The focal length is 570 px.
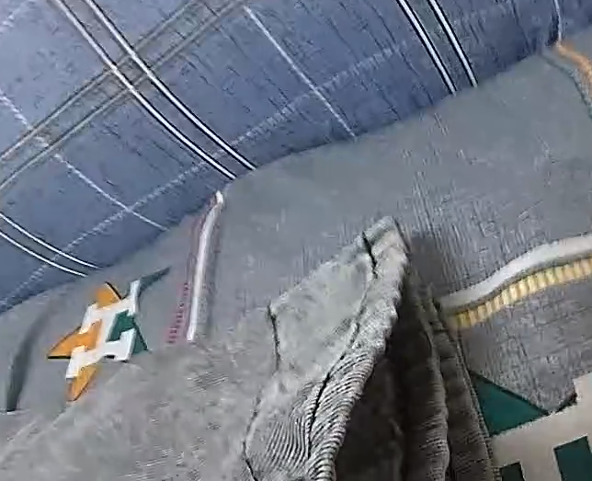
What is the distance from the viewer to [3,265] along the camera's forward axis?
15.82 inches

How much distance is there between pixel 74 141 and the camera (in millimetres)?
346

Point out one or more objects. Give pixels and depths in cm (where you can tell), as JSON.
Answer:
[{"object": "big blue plaid pillow", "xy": [96, 30], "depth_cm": 30.6}, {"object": "pants", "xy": [115, 473]}]

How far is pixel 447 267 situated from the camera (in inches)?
8.41

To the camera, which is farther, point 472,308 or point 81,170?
point 81,170

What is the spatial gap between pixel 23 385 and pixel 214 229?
6.55 inches

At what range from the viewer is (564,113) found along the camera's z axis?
0.764 ft

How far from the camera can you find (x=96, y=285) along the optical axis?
369 millimetres

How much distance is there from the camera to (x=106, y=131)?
344mm

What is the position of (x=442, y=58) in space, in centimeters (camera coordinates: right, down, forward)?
(8.5, -11.0, 31.6)

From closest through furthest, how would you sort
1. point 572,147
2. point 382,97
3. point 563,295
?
point 563,295 < point 572,147 < point 382,97

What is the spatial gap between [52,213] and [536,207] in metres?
0.317

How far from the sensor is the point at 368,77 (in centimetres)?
32.6

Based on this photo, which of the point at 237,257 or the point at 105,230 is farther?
the point at 105,230

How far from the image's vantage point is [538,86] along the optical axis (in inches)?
10.01

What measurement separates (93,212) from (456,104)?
9.95 inches

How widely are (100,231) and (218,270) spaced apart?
0.149 metres

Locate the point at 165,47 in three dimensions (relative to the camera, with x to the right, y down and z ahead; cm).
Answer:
(-7.4, -11.5, 31.2)
